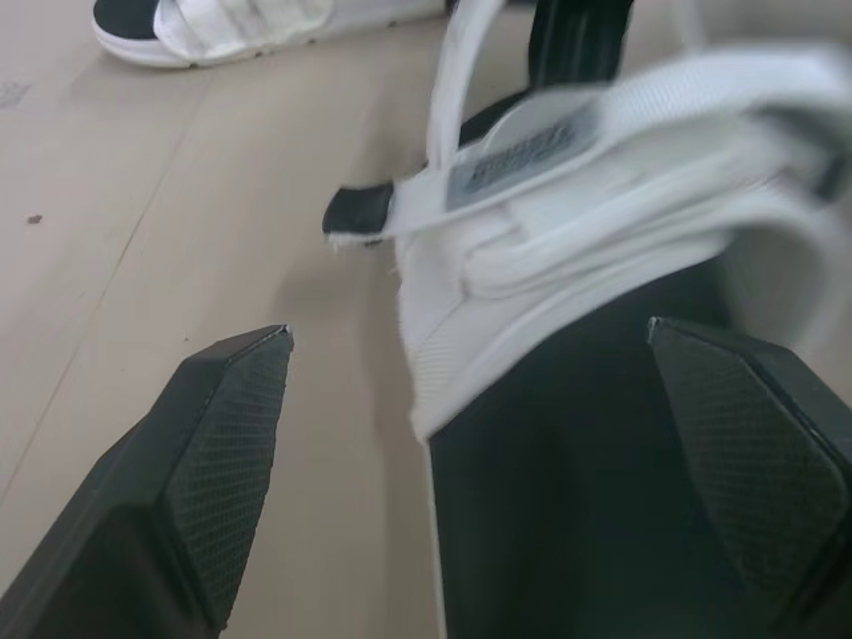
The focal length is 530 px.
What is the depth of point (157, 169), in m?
0.26
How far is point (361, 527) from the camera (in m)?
0.13
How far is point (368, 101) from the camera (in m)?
0.26
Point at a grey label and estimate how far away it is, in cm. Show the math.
Location: (481, 179)
Edge pixels: (447, 192), (596, 124)
Apparent size = √((596 - 447)² + (192 - 124)²) = 164 px
Real size ≈ 3.4 cm
Depth = focal length × real size / apparent size = 530 × 3.4 / 164 = 11.0 cm
